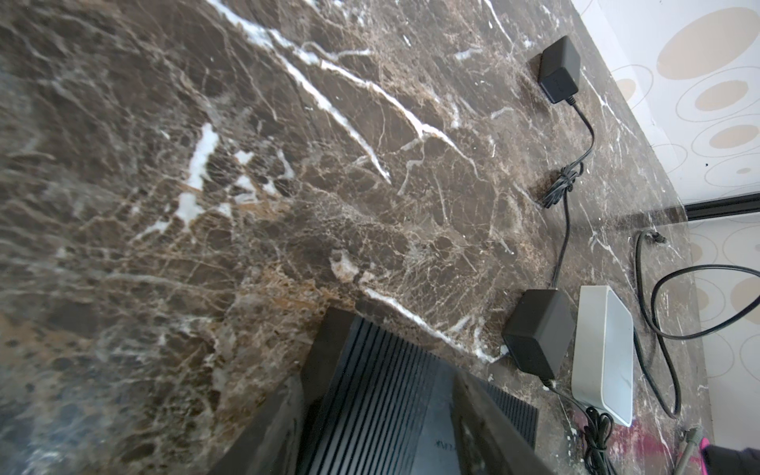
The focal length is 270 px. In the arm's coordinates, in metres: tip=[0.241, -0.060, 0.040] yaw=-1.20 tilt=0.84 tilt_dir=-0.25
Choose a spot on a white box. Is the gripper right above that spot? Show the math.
White box: at (603, 360)
Going straight down, the gripper lands at: (364, 385)
Gap right in the image ≈ 0.243 m
Gap up in the image ≈ -0.024 m (measured parallel to the ground, though from here the point appears above the landing spot)
Image right, in the arm's axes = (cos(yaw), sin(yaw)) = (cos(-1.20), sin(-1.20)) = (0.362, -0.932)
Image up, in the arm's axes = (-sin(yaw), cos(yaw)) = (0.932, 0.362)
Move = gap right × image right + gap up × image up = 0.243 × (0.362, -0.932) + (-0.024) × (0.932, 0.362) = (0.066, -0.235) m
Goal = tip + move = (0.241, -0.060) + (0.066, -0.235) = (0.307, -0.295) m
Distance to move = √(0.066² + (-0.235)²) = 0.244 m
Lined up (within 0.02 m)? 0.244 ≥ 0.02, so no
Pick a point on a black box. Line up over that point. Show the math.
Black box: at (539, 327)
Going straight down, the gripper lands at: (364, 385)
Gap right in the image ≈ 0.139 m
Gap up in the image ≈ 0.009 m
Image right, in the arm's axes = (cos(yaw), sin(yaw)) = (cos(-1.20), sin(-1.20)) = (0.362, -0.932)
Image up, in the arm's axes = (-sin(yaw), cos(yaw)) = (0.932, 0.362)
Move = gap right × image right + gap up × image up = 0.139 × (0.362, -0.932) + 0.009 × (0.932, 0.362) = (0.059, -0.126) m
Goal = tip + move = (0.241, -0.060) + (0.059, -0.126) = (0.300, -0.186) m
Distance to move = √(0.059² + (-0.126)²) = 0.139 m
Already lined up (within 0.02 m)? 0.139 ≥ 0.02, so no
